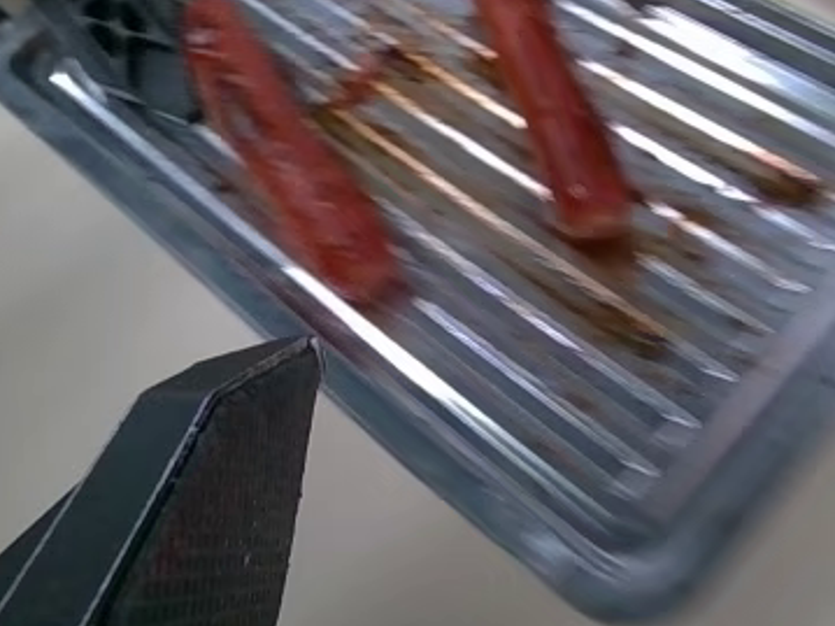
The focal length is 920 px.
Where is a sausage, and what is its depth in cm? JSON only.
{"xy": [568, 129], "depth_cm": 25.8}
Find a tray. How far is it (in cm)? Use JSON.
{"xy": [608, 408], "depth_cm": 22.5}
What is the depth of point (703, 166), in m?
0.265
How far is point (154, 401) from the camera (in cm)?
7.8
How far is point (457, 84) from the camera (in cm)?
29.0
